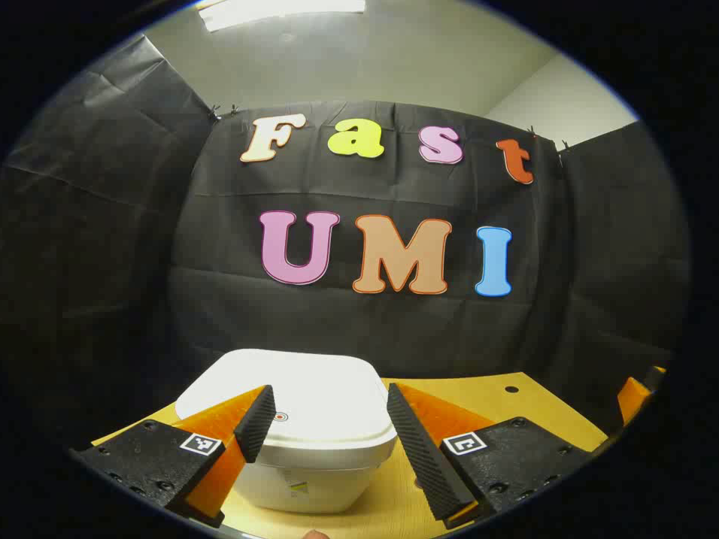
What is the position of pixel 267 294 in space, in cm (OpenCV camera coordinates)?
(-31.9, 9.9, 78.1)

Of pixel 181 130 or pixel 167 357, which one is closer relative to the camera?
pixel 181 130

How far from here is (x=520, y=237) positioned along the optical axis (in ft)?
2.532

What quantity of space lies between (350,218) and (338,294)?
299mm

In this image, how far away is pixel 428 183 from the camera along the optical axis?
0.817 m

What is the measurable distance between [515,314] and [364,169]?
852 millimetres

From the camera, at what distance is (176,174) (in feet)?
2.233

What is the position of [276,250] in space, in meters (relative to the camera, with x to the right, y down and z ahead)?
(-0.286, -0.075, 0.786)

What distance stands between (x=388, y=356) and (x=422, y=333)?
152mm

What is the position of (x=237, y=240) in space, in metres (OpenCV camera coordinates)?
(-0.443, -0.121, 0.782)

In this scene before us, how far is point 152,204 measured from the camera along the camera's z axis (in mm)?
590

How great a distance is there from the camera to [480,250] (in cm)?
79.2

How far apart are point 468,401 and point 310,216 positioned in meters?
0.849

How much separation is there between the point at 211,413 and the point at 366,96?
1.438 metres

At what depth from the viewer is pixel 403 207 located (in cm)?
81.4

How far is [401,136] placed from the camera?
2.753ft

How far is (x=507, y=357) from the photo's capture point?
2.508 feet

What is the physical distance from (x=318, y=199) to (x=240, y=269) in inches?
15.81

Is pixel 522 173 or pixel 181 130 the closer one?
pixel 181 130

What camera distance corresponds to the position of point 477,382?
66.1 centimetres
